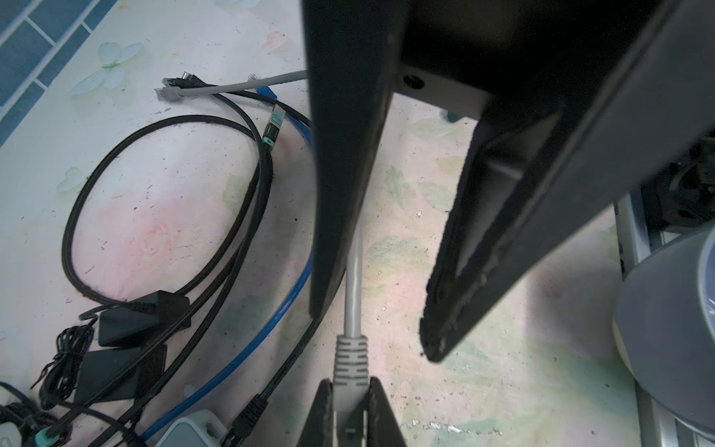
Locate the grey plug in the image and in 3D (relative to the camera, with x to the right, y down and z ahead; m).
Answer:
[350,368], at (0.001, 0.039, 0.084)

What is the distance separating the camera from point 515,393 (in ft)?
0.56

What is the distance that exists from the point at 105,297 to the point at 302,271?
194 mm

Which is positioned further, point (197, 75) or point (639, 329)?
point (197, 75)

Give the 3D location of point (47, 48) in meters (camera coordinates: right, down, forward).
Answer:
(-0.464, -0.286, 0.390)

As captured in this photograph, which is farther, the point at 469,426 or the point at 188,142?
the point at 188,142

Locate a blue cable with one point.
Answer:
(278, 317)

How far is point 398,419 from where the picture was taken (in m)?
0.17

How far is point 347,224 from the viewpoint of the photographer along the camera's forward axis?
56mm

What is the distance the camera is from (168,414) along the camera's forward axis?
0.18 m

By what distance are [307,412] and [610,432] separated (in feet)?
0.65

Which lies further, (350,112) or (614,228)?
(614,228)

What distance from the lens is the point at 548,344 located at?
0.18 m

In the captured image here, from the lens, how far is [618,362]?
16.8cm

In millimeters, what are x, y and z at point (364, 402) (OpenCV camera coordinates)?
(5, 48, 82)

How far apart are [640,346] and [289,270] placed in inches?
9.09

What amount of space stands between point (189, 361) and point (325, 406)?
18.6 cm

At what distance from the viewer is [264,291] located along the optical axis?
219 mm

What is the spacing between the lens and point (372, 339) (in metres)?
0.19
